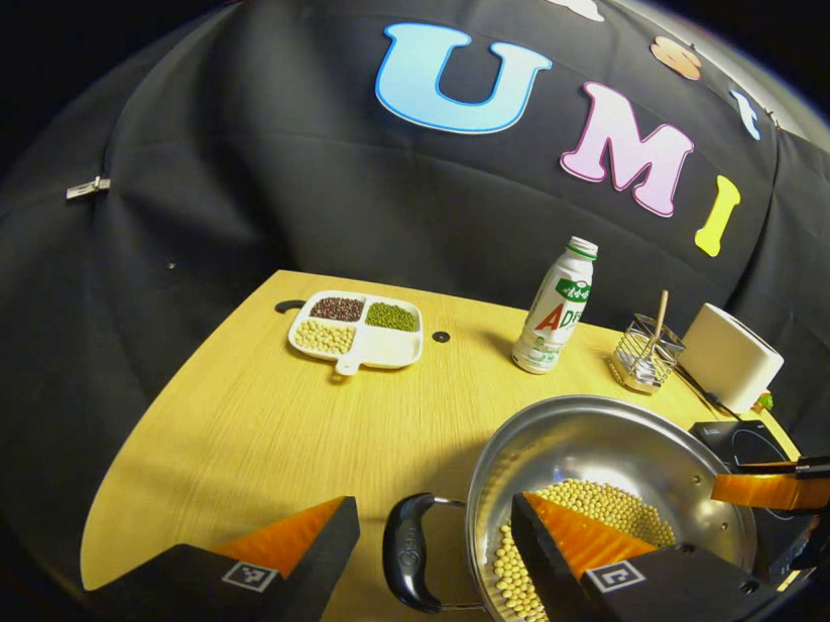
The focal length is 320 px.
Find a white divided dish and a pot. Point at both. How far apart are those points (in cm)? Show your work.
White divided dish: pixel (384, 346), depth ≈ 37.4 cm
Pot: pixel (577, 437), depth ≈ 26.2 cm
Difference across the image ≈ 21.0 cm
Depth difference = 37.4 − 26.2 = 11.2 cm
Distance = √(difference across the image² + depth difference²) = √(21.0² + 11.2²) = 23.8 cm
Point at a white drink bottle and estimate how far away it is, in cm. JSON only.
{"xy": [568, 280], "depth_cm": 35.7}
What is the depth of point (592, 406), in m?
0.258
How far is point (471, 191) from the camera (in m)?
0.529
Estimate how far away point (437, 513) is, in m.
0.214
